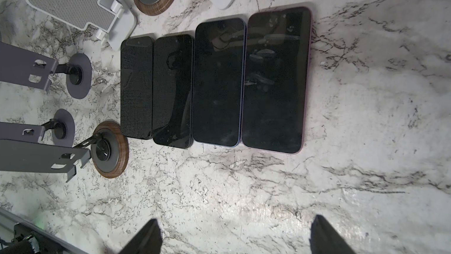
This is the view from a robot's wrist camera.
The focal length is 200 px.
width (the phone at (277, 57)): 7 cm.
